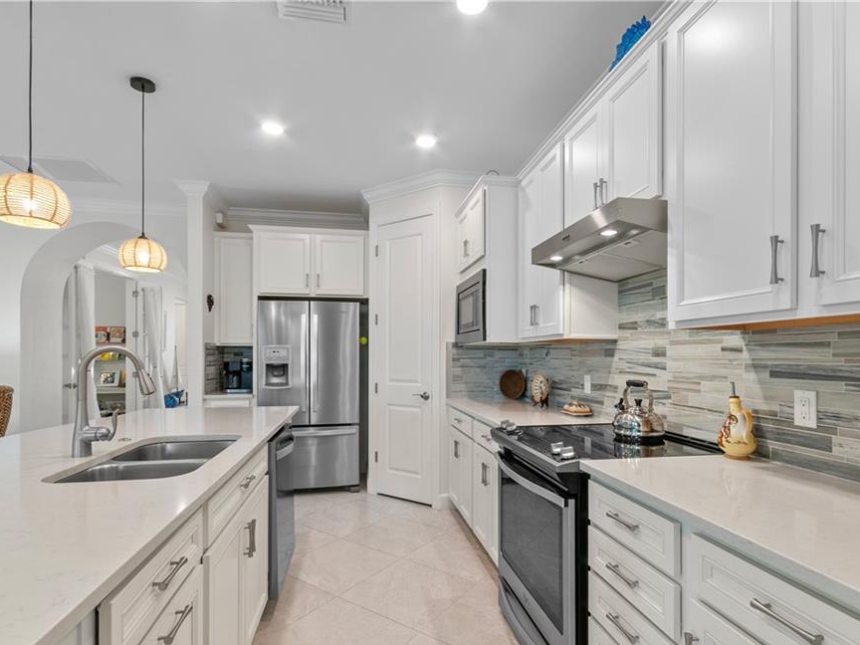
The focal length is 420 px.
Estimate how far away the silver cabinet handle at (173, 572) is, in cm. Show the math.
Endpoints: (186, 556), (157, 590)
Physical size ≈ 9.8 cm
Apparent size = √((186 − 157)² + (590 − 556)²) = 45 px
Depth = focal length × physical size ÷ apparent size = 420 × 9.8 ÷ 45 = 91.5 cm
